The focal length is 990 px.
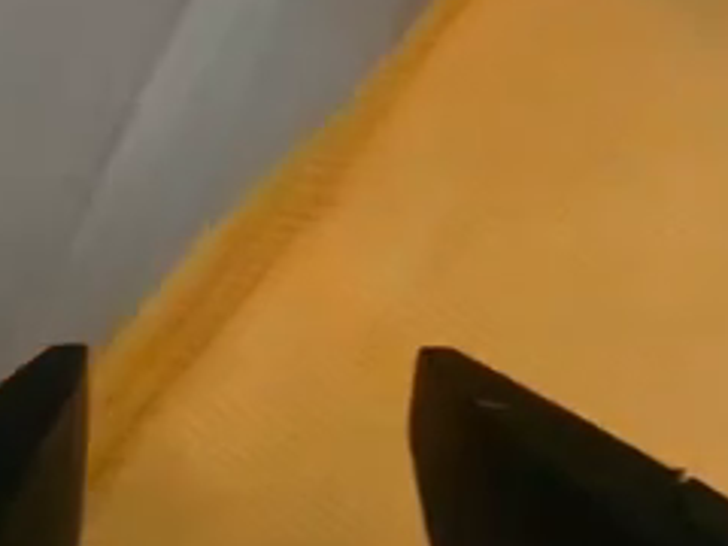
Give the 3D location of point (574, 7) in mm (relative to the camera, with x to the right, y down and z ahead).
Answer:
(31, -40, 155)

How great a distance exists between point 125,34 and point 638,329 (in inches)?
3.50

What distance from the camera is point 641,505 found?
0.074 meters

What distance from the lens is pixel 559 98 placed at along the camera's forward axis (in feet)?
0.507

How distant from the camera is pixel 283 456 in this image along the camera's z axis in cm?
14.1

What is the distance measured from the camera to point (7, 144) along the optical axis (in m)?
0.132

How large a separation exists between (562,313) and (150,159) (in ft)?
0.216

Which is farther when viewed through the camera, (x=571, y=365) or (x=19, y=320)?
(x=571, y=365)

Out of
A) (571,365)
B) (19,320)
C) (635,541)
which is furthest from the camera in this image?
(571,365)

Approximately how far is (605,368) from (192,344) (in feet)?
0.207

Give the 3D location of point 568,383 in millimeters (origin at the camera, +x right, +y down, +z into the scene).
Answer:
(29, 16, 156)

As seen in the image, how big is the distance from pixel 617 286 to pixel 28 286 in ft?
0.289

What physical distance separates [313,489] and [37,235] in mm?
53

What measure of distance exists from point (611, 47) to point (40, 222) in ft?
0.295

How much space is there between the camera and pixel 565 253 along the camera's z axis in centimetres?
15.6

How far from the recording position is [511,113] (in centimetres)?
15.2

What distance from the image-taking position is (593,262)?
0.158m

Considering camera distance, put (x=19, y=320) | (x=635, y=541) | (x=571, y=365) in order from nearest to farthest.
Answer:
(x=635, y=541) < (x=19, y=320) < (x=571, y=365)

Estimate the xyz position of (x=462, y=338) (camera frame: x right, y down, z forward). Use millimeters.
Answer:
(14, 9, 150)

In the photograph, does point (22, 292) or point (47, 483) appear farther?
point (22, 292)

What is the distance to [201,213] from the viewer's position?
5.53 inches

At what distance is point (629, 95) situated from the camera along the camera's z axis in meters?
0.159

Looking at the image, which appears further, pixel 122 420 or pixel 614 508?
pixel 122 420
